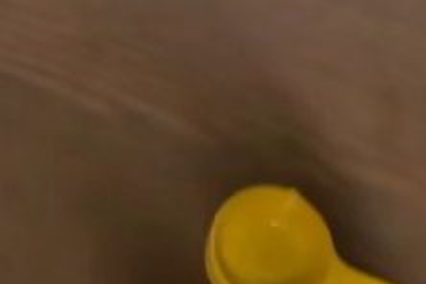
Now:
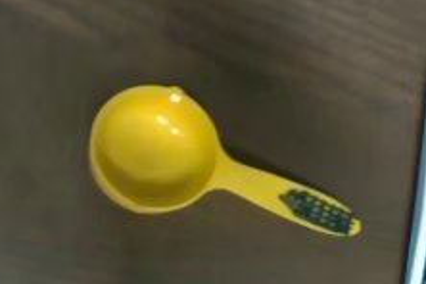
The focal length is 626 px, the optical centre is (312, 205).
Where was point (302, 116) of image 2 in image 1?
[409, 227]
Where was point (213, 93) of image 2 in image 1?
[323, 200]
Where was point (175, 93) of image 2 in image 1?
[292, 195]
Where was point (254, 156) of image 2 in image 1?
[363, 264]
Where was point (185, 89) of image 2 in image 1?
[301, 192]
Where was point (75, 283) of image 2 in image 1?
out of view
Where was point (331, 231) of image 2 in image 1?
out of view
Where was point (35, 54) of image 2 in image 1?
[158, 157]
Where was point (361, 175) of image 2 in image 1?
out of view
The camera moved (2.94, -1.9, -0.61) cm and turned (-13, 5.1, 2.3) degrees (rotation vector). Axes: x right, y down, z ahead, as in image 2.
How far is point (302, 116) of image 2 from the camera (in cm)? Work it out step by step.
Match in image 1: (409, 227)
Lens distortion: small
Corrected for the turn = (409, 227) rotated by (13, -5.1, -2.3) degrees = (352, 81)
Disparity in x = 352 - 302 = 50 px
Pixels from centre = 352 - 312 = 40 px
Depth = (focal length * move right - pixels from centre * move ahead) / disparity = (626 * 2.94 - 40 * (-0.61)) / 50 = (1840.44 - (-24.4)) / 50 = 1864.84 / 50 = 37.3 cm
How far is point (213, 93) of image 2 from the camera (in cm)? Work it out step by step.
Match in image 1: (323, 200)
Lens distortion: small
Corrected for the turn = (323, 200) rotated by (13, -5.1, -2.3) degrees = (263, 56)
Disparity in x = 263 - 213 = 50 px
Pixels from centre = 263 - 312 = -49 px
Depth = (focal length * move right - pixels from centre * move ahead) / disparity = (626 * 2.94 - (-49) * (-0.61)) / 50 = (1840.44 - 29.89) / 50 = 1810.55 / 50 = 36.2 cm
